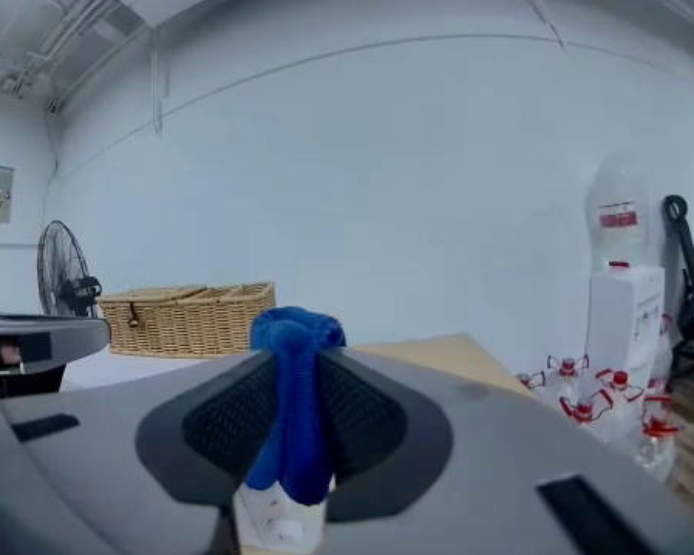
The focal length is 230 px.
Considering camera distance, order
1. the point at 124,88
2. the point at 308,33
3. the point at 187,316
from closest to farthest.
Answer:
the point at 187,316
the point at 308,33
the point at 124,88

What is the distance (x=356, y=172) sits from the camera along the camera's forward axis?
1.008 metres

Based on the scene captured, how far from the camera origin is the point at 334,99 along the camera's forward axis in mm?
967

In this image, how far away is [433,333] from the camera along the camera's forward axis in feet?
3.536

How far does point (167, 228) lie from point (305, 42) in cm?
139.1

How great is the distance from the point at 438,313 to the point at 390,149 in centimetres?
76.7

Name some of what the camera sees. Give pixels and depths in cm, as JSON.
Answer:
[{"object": "blue cloth", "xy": [295, 390], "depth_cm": 11.0}]

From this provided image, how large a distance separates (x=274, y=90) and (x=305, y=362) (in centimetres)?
139.8

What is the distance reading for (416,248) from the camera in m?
1.034

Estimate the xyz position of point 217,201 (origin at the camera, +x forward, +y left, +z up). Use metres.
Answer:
(1.074, 0.685, 0.394)

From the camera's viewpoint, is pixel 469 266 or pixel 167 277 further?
pixel 167 277

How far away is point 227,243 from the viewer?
109.8cm

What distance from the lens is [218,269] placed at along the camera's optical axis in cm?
112.0

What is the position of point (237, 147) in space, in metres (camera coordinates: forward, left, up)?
(1.029, 0.569, 0.687)

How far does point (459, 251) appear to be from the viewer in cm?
102.2

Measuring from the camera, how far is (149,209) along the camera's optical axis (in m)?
1.117

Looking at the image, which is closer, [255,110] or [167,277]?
[255,110]

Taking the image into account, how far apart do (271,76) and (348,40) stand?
0.485 m
